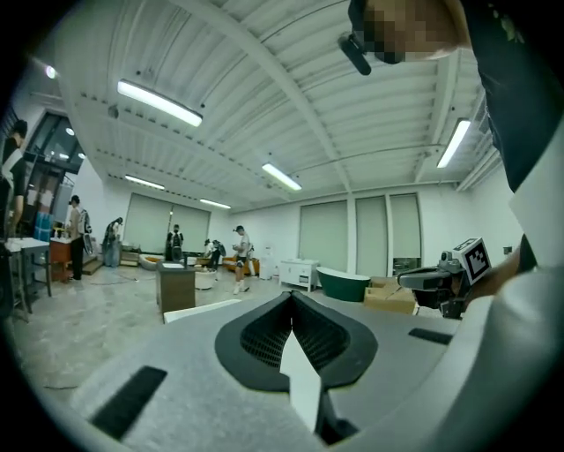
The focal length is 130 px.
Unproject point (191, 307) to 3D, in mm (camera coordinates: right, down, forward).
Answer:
(-1307, 1127, 1457)

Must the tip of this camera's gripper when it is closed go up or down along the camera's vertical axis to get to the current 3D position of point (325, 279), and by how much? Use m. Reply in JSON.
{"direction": "down", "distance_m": 1.135}

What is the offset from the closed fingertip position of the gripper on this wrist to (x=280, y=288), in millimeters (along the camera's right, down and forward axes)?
(-152, 1641, 3355)

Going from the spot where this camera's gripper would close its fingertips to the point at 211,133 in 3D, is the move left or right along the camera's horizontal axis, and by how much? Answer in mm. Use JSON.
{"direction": "left", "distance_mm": 1247}

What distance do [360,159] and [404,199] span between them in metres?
1.682

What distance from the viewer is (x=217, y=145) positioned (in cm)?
206.4

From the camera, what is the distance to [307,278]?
3.256 meters

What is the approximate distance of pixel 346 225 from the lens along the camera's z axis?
3.489 meters

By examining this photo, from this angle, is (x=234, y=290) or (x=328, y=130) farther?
(x=234, y=290)

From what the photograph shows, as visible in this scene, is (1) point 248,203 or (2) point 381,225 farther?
(1) point 248,203

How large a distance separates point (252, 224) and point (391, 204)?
472.2 cm

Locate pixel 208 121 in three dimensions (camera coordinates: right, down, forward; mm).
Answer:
(-1156, -1568, 1521)

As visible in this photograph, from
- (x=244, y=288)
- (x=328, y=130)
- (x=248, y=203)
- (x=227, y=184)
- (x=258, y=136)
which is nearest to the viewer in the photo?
(x=328, y=130)

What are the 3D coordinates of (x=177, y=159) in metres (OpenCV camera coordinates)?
(-2.442, -1.514, 2.335)

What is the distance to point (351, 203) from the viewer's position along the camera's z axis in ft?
11.262

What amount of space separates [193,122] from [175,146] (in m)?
0.903

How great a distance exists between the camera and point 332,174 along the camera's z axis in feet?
9.493

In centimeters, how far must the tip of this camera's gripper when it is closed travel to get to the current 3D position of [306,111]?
182.0

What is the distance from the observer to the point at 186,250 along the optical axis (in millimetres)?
4750

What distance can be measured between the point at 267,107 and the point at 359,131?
4.500 feet

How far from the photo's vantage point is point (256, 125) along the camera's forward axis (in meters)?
1.693

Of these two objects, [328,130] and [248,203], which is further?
[248,203]

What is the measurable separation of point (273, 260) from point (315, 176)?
9.863ft

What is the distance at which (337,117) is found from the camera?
1461mm

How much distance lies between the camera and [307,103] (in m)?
1.263

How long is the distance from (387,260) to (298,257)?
2.480 meters

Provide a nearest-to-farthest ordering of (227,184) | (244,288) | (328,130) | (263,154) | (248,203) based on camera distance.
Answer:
1. (328,130)
2. (263,154)
3. (244,288)
4. (227,184)
5. (248,203)
